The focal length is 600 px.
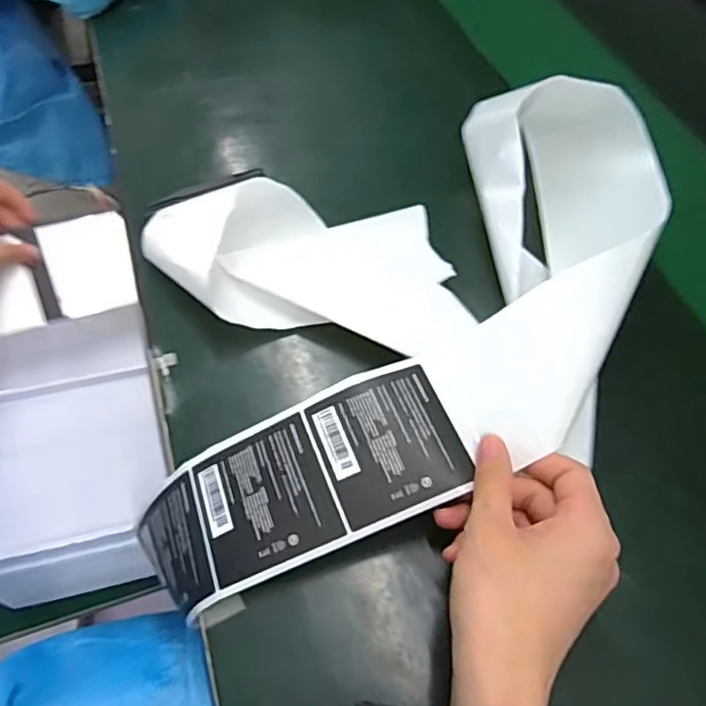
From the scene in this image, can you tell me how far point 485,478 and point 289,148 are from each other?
0.387m

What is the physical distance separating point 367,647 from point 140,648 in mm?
204

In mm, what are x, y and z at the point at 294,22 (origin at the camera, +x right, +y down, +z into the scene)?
(-66, -369, 687)

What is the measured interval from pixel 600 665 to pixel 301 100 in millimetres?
541

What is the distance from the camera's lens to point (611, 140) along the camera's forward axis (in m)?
0.495

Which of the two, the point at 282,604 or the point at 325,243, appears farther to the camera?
the point at 325,243

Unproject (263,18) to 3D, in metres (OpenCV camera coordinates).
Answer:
(-0.103, -0.381, 0.700)

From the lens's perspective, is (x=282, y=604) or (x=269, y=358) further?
(x=269, y=358)

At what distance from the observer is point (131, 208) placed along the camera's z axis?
568 millimetres

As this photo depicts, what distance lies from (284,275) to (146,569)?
312 millimetres

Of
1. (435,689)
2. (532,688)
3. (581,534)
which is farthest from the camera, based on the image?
(435,689)

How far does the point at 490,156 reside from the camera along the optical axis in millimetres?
447

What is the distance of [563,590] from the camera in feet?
0.873

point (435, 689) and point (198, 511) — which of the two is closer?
point (435, 689)

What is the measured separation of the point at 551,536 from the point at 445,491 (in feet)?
0.219

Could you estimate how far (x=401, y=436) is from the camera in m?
0.349

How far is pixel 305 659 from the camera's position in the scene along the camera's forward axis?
326 millimetres

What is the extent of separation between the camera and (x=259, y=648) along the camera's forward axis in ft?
1.077

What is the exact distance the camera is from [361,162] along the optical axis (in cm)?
54.1

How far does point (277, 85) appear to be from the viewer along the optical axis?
632 mm

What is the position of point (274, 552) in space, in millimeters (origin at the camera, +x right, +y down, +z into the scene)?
(-45, 112, 335)

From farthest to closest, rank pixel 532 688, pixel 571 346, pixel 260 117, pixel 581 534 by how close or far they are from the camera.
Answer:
pixel 260 117 > pixel 571 346 > pixel 581 534 > pixel 532 688

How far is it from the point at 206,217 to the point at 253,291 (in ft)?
0.207
